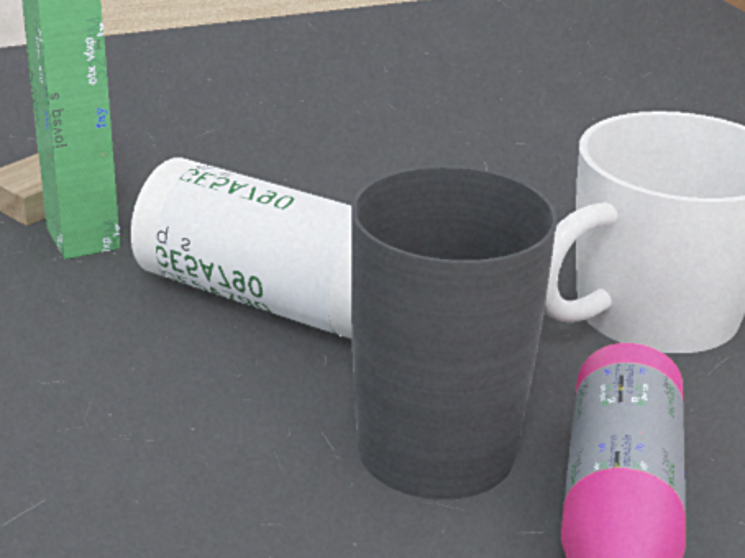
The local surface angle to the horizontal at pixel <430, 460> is 86 deg.
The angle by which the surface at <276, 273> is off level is 77 deg.
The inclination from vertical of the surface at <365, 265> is 1 deg.
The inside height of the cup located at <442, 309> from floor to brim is 110 mm.
